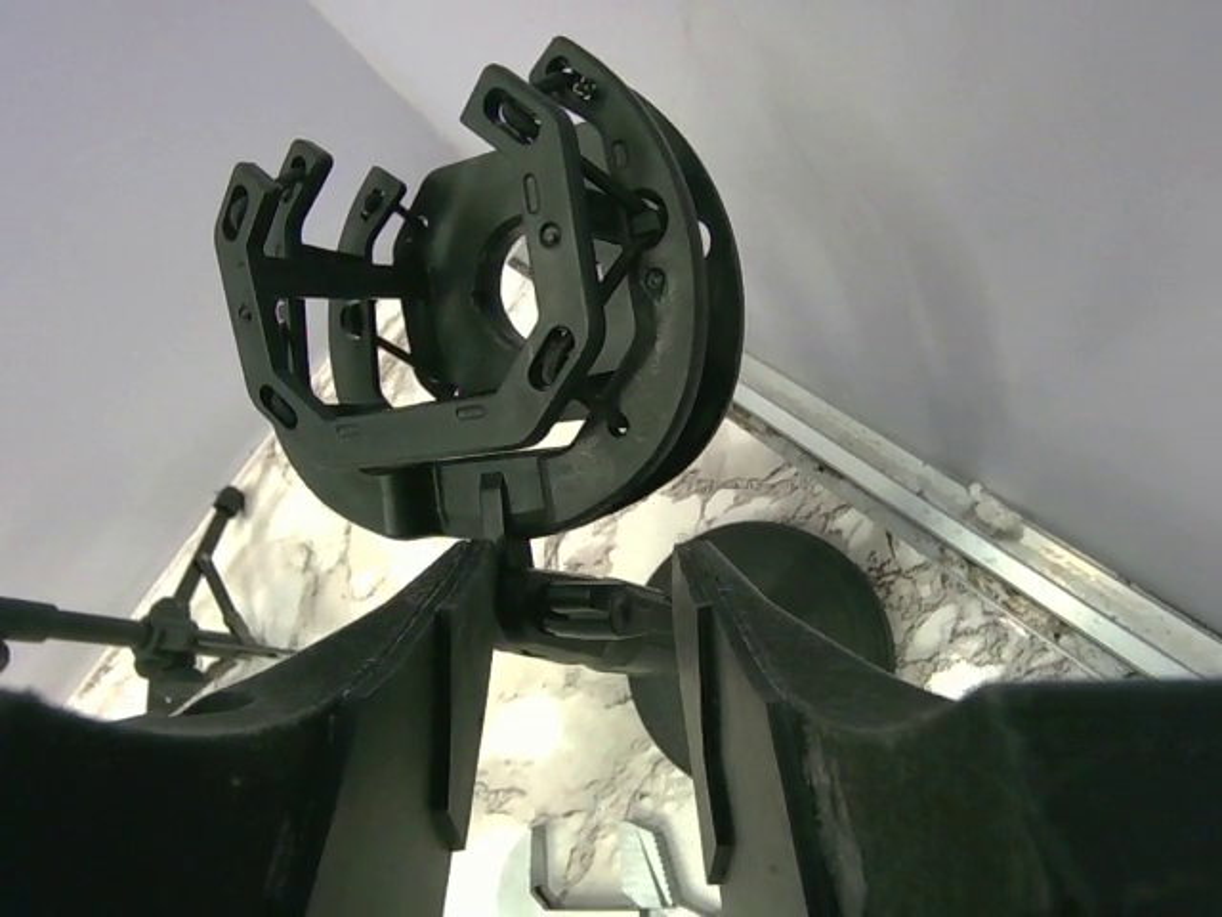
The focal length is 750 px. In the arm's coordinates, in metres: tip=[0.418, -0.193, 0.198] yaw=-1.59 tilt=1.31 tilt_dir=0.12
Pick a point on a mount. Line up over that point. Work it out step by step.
Mount: at (478, 287)
Going straight down, the gripper lands at: (592, 565)
Error right in the picture: about -0.024 m
Error up in the picture: about 0.068 m
Picture right, in the arm's axes = (cos(yaw), sin(yaw)) = (cos(-1.59), sin(-1.59)) = (-0.019, -1.000)
Picture up, in the arm's axes = (-sin(yaw), cos(yaw)) = (1.000, -0.019)
Move = error right * picture right + error up * picture up = -0.024 * (-0.019, -1.000) + 0.068 * (1.000, -0.019) = (0.068, 0.023) m
Goal = tip + move = (0.418, -0.193) + (0.068, 0.023) = (0.486, -0.170) m
Length of the move = sqrt(0.068^2 + 0.023^2) = 0.072 m
Lined up to begin with (within 0.02 m)? 0.072 >= 0.02, so no
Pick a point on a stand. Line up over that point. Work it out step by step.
Stand: at (802, 593)
Going straight down, the gripper lands at: (592, 565)
Error right in the picture: about 0.003 m
Error up in the picture: about 0.027 m (as if seen from straight overhead; perspective puts the point's pixel below the landing spot)
Picture right, in the arm's axes = (cos(yaw), sin(yaw)) = (cos(-1.59), sin(-1.59)) = (-0.019, -1.000)
Picture up, in the arm's axes = (-sin(yaw), cos(yaw)) = (1.000, -0.019)
Move = error right * picture right + error up * picture up = 0.003 * (-0.019, -1.000) + 0.027 * (1.000, -0.019) = (0.027, -0.004) m
Goal = tip + move = (0.418, -0.193) + (0.027, -0.004) = (0.445, -0.197) m
Length of the move = sqrt(0.027^2 + (-0.004)^2) = 0.027 m
Lined up to begin with (within 0.02 m)? 0.027 >= 0.02, so no
